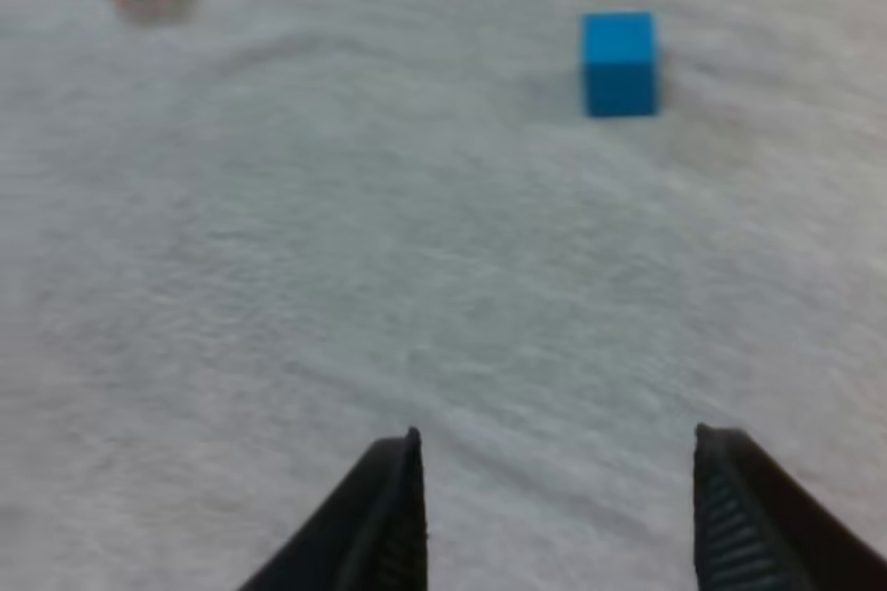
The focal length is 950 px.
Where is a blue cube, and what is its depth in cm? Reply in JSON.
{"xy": [617, 39], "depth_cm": 49.8}
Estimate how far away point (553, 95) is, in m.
0.53
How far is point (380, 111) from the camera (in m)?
0.54
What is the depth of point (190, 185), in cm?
51.7
